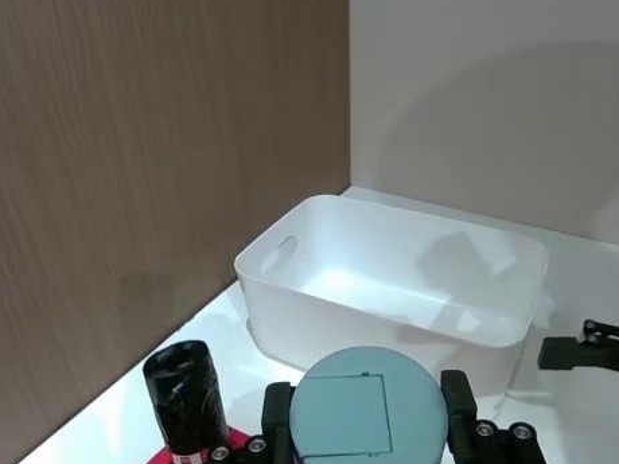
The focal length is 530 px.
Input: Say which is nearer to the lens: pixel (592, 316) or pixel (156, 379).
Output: pixel (156, 379)
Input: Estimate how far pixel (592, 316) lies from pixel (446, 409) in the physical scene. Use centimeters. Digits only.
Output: 55
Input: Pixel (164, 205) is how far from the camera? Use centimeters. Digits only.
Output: 59
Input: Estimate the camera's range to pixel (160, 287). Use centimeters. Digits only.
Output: 61
